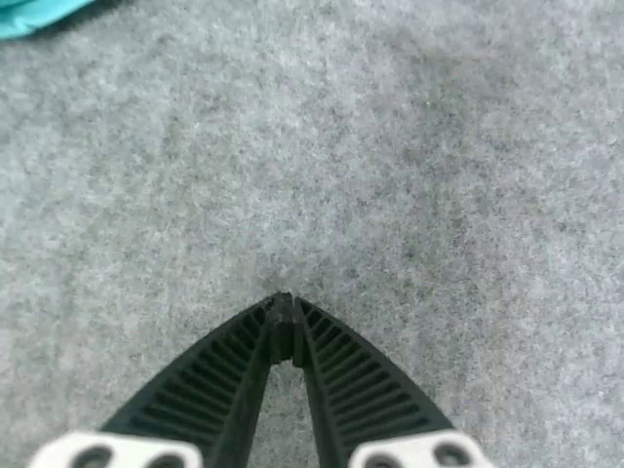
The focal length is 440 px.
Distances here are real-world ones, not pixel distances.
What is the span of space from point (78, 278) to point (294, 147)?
73 millimetres

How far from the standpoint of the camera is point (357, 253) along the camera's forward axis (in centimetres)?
14.1

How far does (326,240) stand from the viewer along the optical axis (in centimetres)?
13.9

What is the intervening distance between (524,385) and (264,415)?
8.7 cm

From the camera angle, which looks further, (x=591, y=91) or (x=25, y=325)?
(x=591, y=91)

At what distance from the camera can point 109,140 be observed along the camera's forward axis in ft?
0.419

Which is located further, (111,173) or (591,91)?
(591,91)

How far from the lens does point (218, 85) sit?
0.134 m

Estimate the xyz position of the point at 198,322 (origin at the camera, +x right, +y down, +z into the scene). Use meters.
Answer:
(-0.037, 0.026, 0.131)

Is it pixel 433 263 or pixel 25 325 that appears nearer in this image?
pixel 25 325

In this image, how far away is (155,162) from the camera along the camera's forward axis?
0.426ft

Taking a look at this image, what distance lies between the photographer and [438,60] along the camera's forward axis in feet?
0.485

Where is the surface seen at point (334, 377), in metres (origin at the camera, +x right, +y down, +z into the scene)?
(0.003, 0.031, 0.094)

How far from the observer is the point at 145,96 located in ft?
0.427

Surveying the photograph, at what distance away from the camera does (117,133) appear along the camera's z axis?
5.05 inches

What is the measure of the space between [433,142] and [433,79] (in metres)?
0.021

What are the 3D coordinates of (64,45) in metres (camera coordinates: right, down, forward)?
(-0.074, -0.054, 0.126)

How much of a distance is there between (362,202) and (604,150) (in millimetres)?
93

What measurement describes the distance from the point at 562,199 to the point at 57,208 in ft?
0.530

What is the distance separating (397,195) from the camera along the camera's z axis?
144 mm

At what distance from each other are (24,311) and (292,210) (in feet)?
0.264
